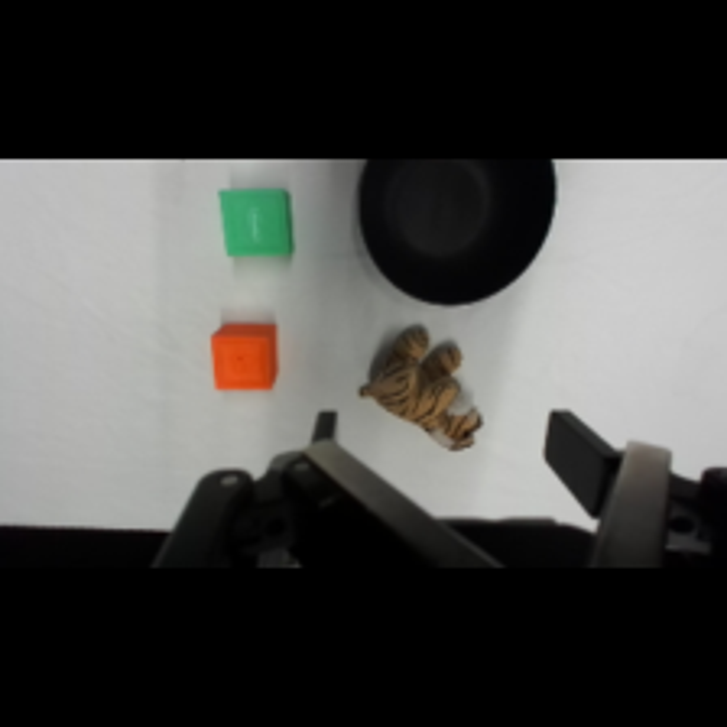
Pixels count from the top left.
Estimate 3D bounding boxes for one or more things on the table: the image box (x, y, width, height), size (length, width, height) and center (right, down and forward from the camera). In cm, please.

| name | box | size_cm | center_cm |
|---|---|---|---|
| orange block | [211, 325, 68, 64] | [6.0, 5.8, 5.3] | [-11.7, -1.1, 40.7] |
| striped tiger plush toy | [360, 328, 124, 123] | [12.8, 8.9, 7.4] | [7.6, 2.6, 42.2] |

